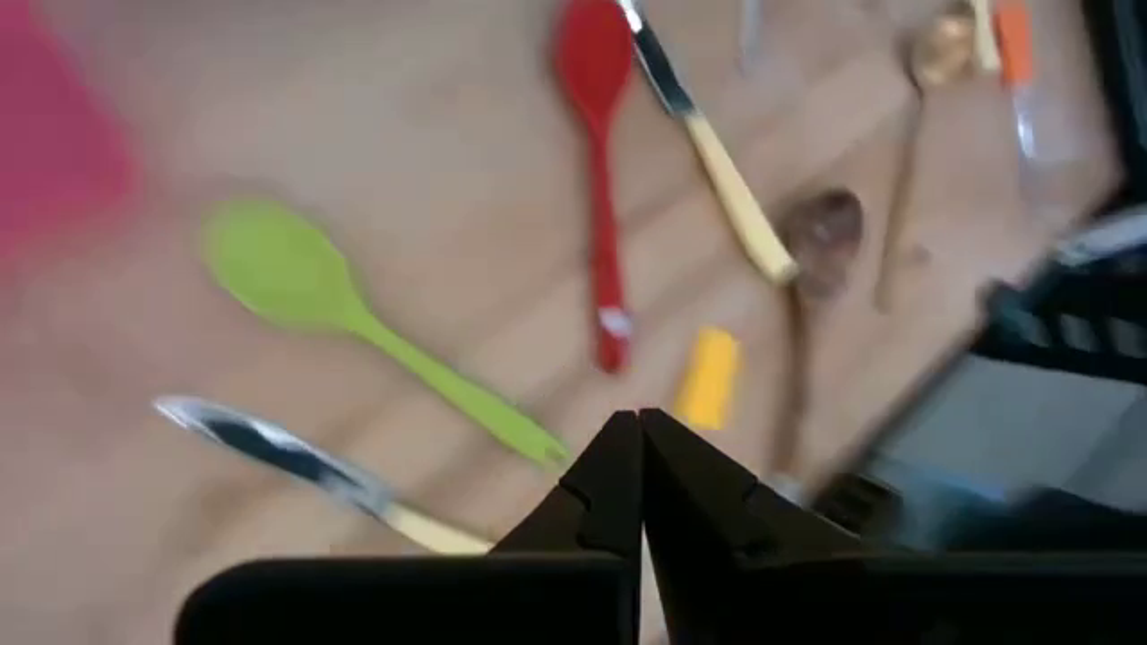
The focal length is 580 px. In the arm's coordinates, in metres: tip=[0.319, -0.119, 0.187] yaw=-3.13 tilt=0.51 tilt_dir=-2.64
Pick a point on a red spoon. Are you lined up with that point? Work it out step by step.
Red spoon: pixel (595, 60)
Going straight down, the gripper lands at: (426, 328)
Gap right in the picture: about 0.087 m
Gap up in the picture: about 0.133 m
Picture right, in the arm's axes = (cos(yaw), sin(yaw)) = (cos(-3.13), sin(-3.13)) = (-1.000, -0.012)
Picture up, in the arm's axes = (-sin(yaw), cos(yaw)) = (0.012, -1.000)
Move = gap right * picture right + gap up * picture up = 0.087 * (-1.000, -0.012) + 0.133 * (0.012, -1.000) = (-0.085, -0.134) m
Goal = tip + move = (0.319, -0.119) + (-0.085, -0.134) = (0.234, -0.253) m
Length of the move = sqrt((-0.085)^2 + (-0.134)^2) = 0.159 m
Lined up (within 0.02 m)? 0.159 >= 0.02, so no
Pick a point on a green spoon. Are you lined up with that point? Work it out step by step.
Green spoon: pixel (276, 262)
Going straight down, the gripper lands at: (426, 328)
Gap right in the picture: about -0.063 m
Gap up in the picture: about 0.032 m
Picture right, in the arm's axes = (cos(yaw), sin(yaw)) = (cos(-3.13), sin(-3.13)) = (-1.000, -0.012)
Picture up, in the arm's axes = (-sin(yaw), cos(yaw)) = (0.012, -1.000)
Move = gap right * picture right + gap up * picture up = -0.063 * (-1.000, -0.012) + 0.032 * (0.012, -1.000) = (0.063, -0.031) m
Goal = tip + move = (0.319, -0.119) + (0.063, -0.031) = (0.382, -0.150) m
Length of the move = sqrt(0.063^2 + (-0.031)^2) = 0.070 m
Lined up (within 0.02 m)? 0.070 >= 0.02, so no
